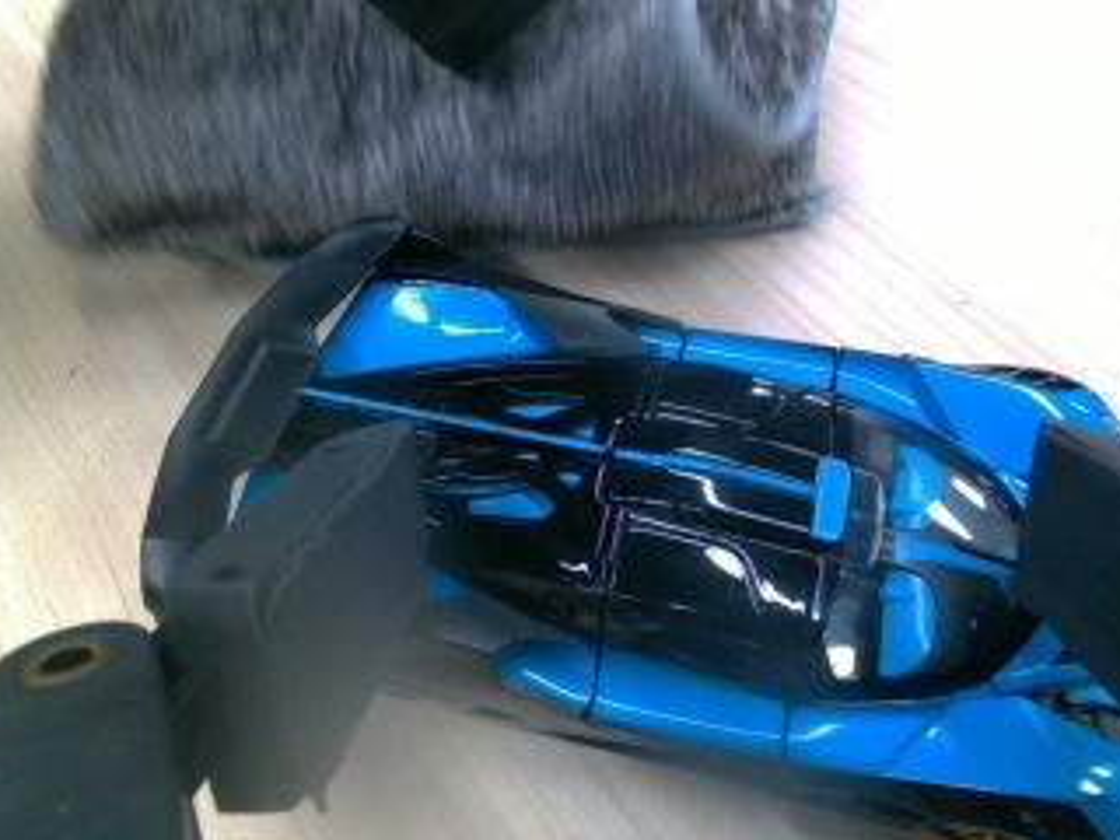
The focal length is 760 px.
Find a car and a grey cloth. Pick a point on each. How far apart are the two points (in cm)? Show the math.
Car: pixel (722, 505), depth ≈ 9.7 cm
Grey cloth: pixel (250, 120), depth ≈ 13.7 cm
Offset across the image ≈ 10.5 cm
Depth offset = 13.7 - 9.7 = 4.0 cm
Total distance = √(offset across the image² + depth offset²) = √(10.5² + 4.0²) = 11.2 cm
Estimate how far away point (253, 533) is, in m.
0.064
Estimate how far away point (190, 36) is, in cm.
13.0
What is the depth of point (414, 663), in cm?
8.9
